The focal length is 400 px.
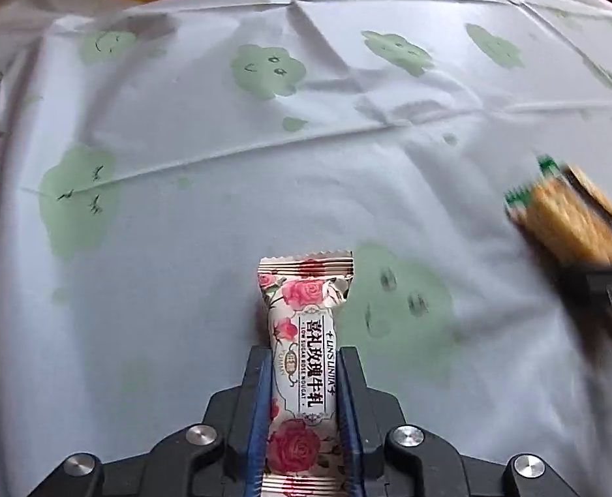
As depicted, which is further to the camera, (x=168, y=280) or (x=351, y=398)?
(x=168, y=280)

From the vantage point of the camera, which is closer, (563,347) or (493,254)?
(563,347)

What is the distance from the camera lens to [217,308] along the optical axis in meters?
0.139

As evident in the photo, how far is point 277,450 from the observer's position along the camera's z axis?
0.313ft

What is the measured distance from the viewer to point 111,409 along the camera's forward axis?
4.51 inches

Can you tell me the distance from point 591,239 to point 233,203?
15.6cm

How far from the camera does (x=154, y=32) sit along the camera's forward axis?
244 millimetres

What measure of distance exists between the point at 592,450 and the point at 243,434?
0.129m

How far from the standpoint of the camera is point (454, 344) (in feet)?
0.438

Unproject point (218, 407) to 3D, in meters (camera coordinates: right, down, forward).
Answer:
(-0.021, 0.038, 0.089)

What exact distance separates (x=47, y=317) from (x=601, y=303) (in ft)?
0.704

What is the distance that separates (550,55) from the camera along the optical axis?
0.266 m

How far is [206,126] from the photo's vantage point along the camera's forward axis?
0.629 ft

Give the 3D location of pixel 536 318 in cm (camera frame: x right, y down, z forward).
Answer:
(9.2, 2.8, 13.9)

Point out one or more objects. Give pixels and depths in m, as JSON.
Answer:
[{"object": "rose-printed candy", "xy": [305, 293], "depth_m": 0.124}]

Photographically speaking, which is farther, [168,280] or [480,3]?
[480,3]

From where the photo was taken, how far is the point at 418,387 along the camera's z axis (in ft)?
0.409
